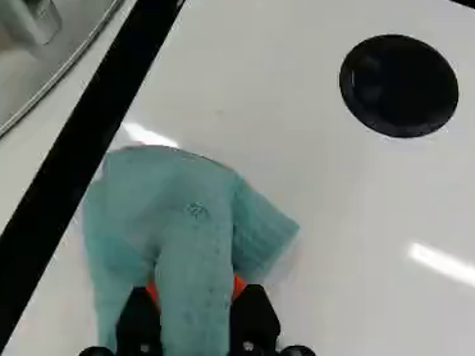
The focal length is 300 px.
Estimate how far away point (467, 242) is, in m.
0.205
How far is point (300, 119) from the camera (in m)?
0.229
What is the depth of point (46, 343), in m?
0.202
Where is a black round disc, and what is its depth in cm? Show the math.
Location: (398, 86)
Edge pixels: (339, 86), (457, 86)
Span in pixels = 457 - 339 = 118 px
True span ~ 9.0 cm
Depth = focal length * true span / span in pixels = 300 * 9.0 / 118 = 22.9 cm
